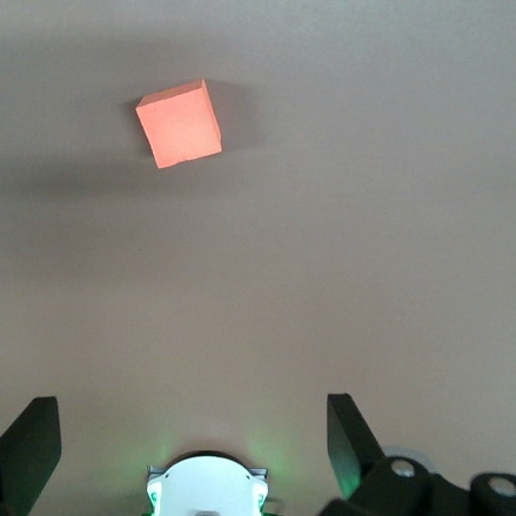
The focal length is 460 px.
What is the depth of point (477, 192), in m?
0.49
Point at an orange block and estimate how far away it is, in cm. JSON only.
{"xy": [178, 119], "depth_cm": 40.5}
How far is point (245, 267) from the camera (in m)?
0.54
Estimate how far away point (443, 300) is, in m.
0.56
